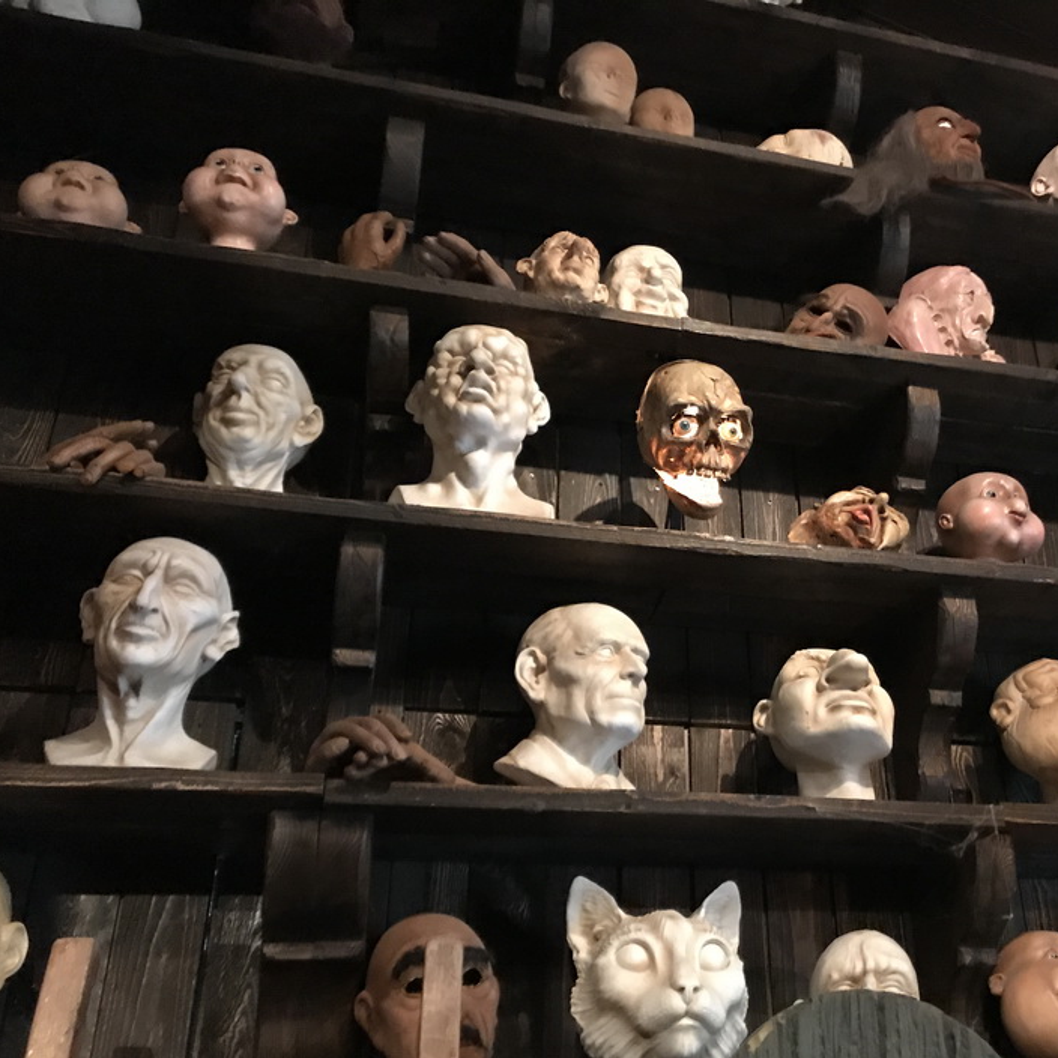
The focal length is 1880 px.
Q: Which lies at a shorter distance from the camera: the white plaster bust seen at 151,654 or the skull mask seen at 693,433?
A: The white plaster bust.
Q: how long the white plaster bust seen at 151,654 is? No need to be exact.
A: 0.3 m.
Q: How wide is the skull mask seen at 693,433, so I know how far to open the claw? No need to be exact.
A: 0.2 m.
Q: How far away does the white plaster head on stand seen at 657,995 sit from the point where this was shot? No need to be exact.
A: 2.7 m.
